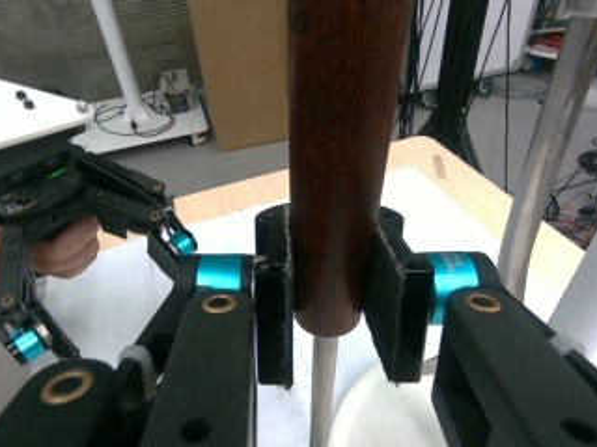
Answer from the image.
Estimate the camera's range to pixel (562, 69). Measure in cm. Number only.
13.6
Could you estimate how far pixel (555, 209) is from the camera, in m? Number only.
1.416
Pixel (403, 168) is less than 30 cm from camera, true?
No
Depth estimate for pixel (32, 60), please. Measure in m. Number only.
2.141
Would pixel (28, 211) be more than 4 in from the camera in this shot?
Yes
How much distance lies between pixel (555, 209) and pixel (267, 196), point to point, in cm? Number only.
124.6
